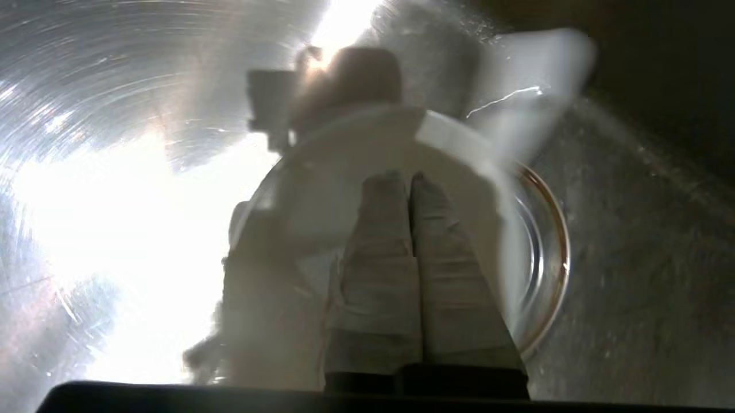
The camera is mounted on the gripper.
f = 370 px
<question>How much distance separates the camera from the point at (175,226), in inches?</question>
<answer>It's about 7.7 inches away.</answer>
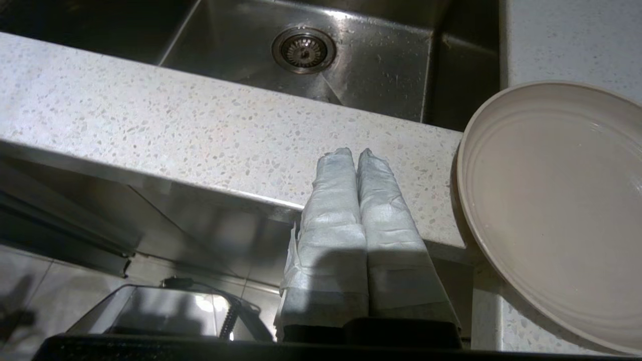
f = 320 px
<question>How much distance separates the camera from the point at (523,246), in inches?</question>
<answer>It's about 8.9 inches away.</answer>
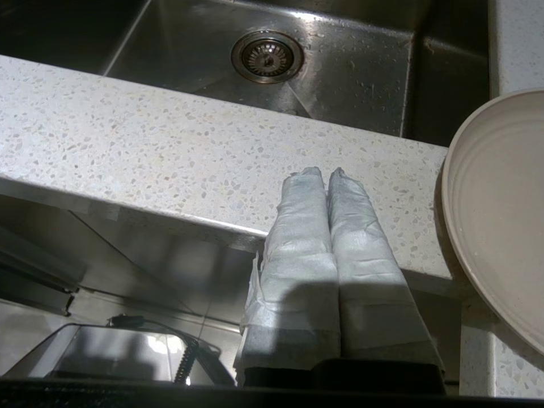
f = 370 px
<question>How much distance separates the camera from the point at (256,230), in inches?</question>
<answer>It's about 8.9 inches away.</answer>
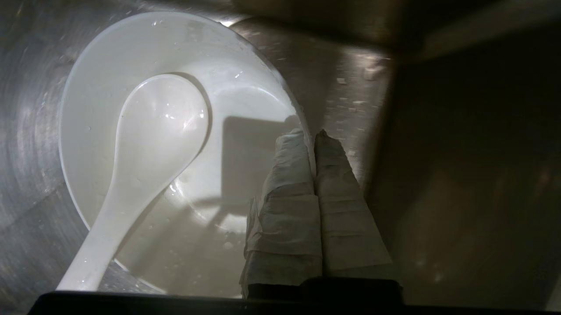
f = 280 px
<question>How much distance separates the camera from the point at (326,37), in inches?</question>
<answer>It's about 11.5 inches away.</answer>
